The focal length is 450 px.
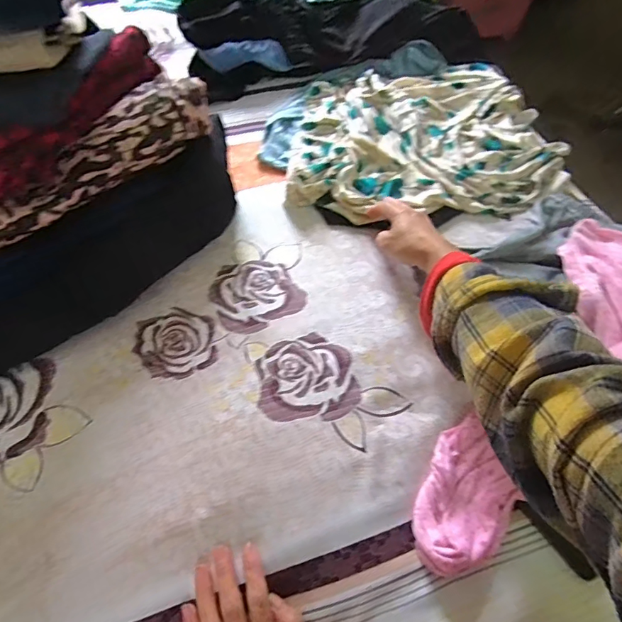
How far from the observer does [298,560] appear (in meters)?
0.41

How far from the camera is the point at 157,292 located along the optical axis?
1.935 feet

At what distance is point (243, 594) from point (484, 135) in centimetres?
76.5

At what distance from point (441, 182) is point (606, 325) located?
31.6 centimetres

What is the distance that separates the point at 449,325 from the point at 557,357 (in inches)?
4.88

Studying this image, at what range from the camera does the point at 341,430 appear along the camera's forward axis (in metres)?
0.47

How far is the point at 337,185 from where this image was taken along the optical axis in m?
0.65

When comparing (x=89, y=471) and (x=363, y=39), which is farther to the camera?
(x=363, y=39)

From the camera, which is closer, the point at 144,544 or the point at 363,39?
the point at 144,544

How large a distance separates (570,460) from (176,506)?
34.4cm

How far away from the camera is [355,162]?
2.257ft

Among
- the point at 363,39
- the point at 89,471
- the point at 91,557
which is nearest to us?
the point at 91,557

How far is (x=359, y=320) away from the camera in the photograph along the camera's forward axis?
0.55 metres

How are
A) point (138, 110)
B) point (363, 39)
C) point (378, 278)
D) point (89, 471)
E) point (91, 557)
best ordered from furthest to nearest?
1. point (363, 39)
2. point (378, 278)
3. point (138, 110)
4. point (89, 471)
5. point (91, 557)

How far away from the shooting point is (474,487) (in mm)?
447

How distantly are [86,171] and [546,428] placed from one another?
486 mm

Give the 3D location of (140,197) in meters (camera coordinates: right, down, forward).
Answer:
(-0.216, -0.143, 0.576)

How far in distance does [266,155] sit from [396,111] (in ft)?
0.77

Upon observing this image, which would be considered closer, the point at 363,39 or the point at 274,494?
the point at 274,494

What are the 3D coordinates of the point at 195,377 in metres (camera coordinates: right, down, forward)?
(-0.128, 0.074, 0.500)

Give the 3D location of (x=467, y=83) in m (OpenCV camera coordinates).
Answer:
(0.299, -0.432, 0.850)

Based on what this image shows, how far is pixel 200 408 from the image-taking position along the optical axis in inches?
18.90

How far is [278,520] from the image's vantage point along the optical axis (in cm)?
42.4
